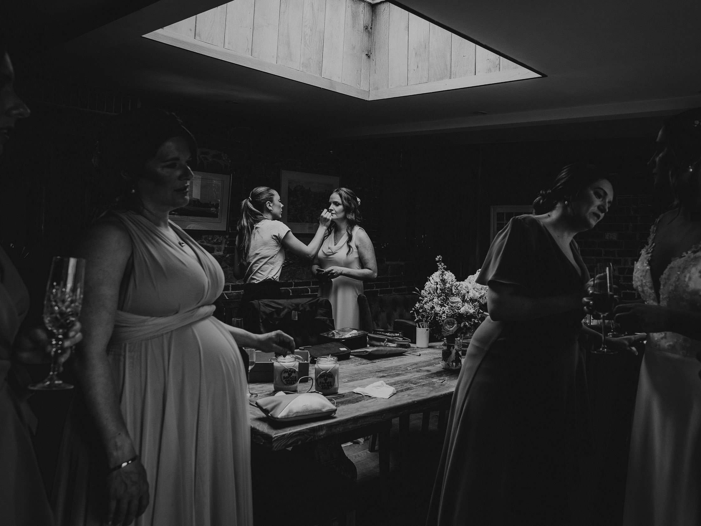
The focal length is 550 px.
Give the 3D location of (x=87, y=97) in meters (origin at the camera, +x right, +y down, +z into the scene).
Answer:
(-2.10, -1.32, 4.39)

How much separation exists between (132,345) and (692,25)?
357 centimetres

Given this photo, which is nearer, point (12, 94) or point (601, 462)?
point (12, 94)

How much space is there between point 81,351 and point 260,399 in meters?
0.89

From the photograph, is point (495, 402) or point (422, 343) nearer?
point (495, 402)

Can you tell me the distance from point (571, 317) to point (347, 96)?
3615mm

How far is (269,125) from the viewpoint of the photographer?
6.48 meters

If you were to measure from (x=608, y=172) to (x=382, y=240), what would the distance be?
3207mm

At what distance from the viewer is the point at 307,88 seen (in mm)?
4914

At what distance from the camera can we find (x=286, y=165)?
6.65 m

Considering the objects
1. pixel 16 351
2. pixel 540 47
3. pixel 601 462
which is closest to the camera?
pixel 16 351

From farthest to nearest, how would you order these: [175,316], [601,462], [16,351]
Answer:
1. [601,462]
2. [175,316]
3. [16,351]

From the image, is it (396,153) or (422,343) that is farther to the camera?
(396,153)

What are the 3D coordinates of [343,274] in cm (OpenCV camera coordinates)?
(-6, 10, 476)

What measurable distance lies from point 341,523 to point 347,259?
2.70 meters

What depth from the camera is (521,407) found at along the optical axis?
83.7 inches

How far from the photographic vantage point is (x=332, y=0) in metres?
5.07

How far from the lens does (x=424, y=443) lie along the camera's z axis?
14.8 feet

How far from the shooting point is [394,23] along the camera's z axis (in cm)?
521

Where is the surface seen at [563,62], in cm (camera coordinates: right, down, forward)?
(157, -148, 400)

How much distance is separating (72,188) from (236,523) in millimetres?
3077

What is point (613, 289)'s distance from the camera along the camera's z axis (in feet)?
6.12

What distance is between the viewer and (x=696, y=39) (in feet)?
11.4
